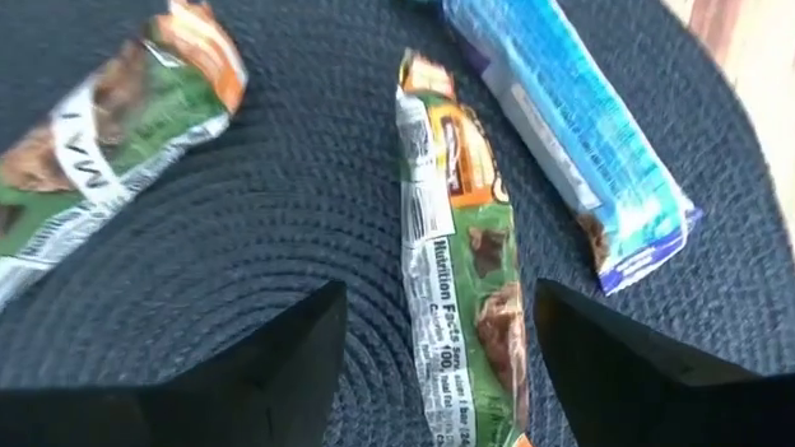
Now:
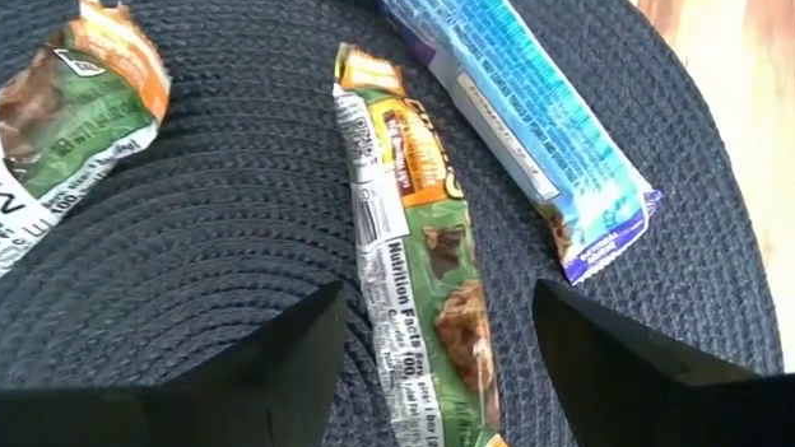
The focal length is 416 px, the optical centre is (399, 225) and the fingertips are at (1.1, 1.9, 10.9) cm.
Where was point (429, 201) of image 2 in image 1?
[477, 204]
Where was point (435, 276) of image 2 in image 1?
[477, 275]
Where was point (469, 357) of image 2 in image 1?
[505, 354]
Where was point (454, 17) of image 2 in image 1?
[512, 30]
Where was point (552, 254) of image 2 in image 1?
[588, 263]
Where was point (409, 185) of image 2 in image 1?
[458, 187]
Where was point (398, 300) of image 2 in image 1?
[440, 296]
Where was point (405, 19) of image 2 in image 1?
[465, 30]
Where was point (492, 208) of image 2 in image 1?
[532, 215]
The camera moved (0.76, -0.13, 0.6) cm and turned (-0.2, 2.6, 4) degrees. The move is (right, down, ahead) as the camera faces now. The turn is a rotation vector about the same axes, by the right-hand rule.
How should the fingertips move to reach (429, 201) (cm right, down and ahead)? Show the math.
Match in image 1: (477, 204)
Lens distortion: small
With the camera's turn undone = (477, 204) rotated by (0.2, -2.6, -4) degrees = (456, 198)
Disparity in x = 456 − 429 = 27 px
Pixels from centre = 456 − 399 = 57 px
Depth = (focal length × move right − pixels from centre × move ahead) ÷ disparity = (416 × 0.76 − 57 × 0.6) ÷ 27 = (316.16 − 34.2) ÷ 27 = 281.96 ÷ 27 = 10.4 cm
Right of the camera = (x − centre x) × depth ÷ focal length = (429 − 399) × 10.4 ÷ 416 = 0.8 cm
Down from the camera = (y − centre y) × depth ÷ focal length = (201 − 225) × 10.4 ÷ 416 = -0.6 cm
Offset = (right, down, depth) − fingertips = (0.8, -0.6, 10.4) − (1.1, 1.9, 10.9) = (-0.3, -2.5, -0.5) cm
Between the fingers? no
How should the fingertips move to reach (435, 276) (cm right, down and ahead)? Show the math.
Match in image 1: (477, 275)
Lens distortion: small
With the camera's turn undone = (477, 275) rotated by (0.2, -2.6, -4) degrees = (461, 268)
Disparity in x = 461 − 435 = 26 px
Pixels from centre = 461 − 399 = 62 px
Depth = (focal length × move right − pixels from centre × move ahead) ÷ disparity = (416 × 0.76 − 62 × 0.6) ÷ 26 = (316.16 − 37.2) ÷ 26 = 278.96 ÷ 26 = 10.7 cm
Right of the camera = (x − centre x) × depth ÷ focal length = (435 − 399) × 10.7 ÷ 416 = 0.9 cm
Down from the camera = (y − centre y) × depth ÷ focal length = (276 − 225) × 10.7 ÷ 416 = 1.3 cm
Offset = (right, down, depth) − fingertips = (0.9, 1.3, 10.7) − (1.1, 1.9, 10.9) = (-0.2, -0.6, -0.2) cm
Between the fingers? yes
